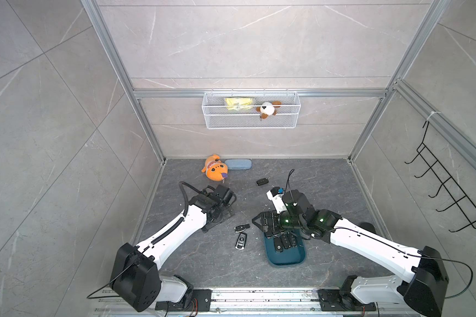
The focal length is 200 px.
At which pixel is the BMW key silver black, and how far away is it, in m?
(241, 239), 0.886 m
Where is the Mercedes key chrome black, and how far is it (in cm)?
(240, 228), 92.9 cm
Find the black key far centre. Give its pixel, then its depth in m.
(264, 181), 1.105 m
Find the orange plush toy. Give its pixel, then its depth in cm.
(216, 170), 106.2 cm
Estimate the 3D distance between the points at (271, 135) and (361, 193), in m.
0.58
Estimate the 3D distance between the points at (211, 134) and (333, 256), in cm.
86.9
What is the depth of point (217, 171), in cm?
106.4
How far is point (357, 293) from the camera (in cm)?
61.4
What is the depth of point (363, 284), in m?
0.61
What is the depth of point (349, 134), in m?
1.14
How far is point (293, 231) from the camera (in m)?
0.92
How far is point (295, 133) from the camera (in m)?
1.14
